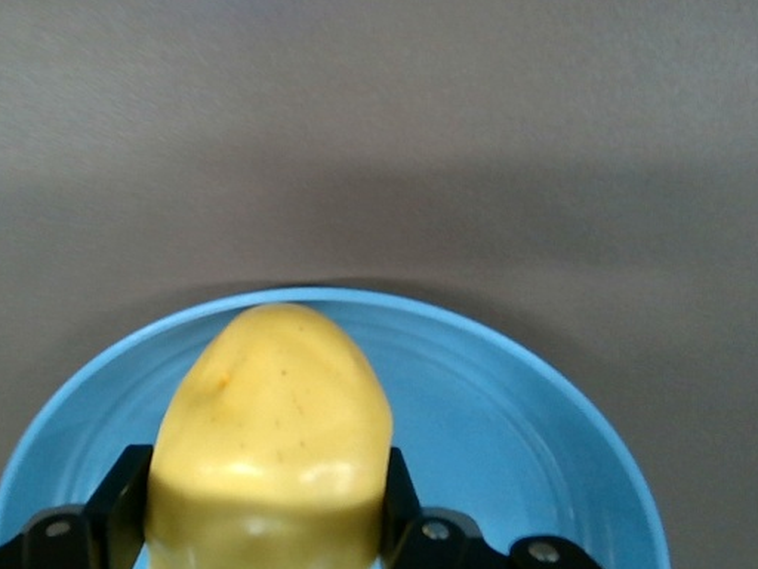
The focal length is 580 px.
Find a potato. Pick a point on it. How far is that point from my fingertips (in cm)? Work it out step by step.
Where the fingertips would meet: at (266, 474), depth ≈ 16.4 cm
Potato: at (273, 452), depth ≈ 12.7 cm
Ahead = object depth − fingertip depth = 12.7 − 16.4 = -3.7 cm
Right of the fingertips ≈ 0.4 cm
Down from the fingertips ≈ -1.8 cm
Total distance = √(ahead² + right² + down²) = √((-3.7)² + 0.4² + (-1.8)²) = 4.1 cm
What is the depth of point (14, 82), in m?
0.164
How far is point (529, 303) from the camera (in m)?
0.167
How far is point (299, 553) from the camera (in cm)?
12.5
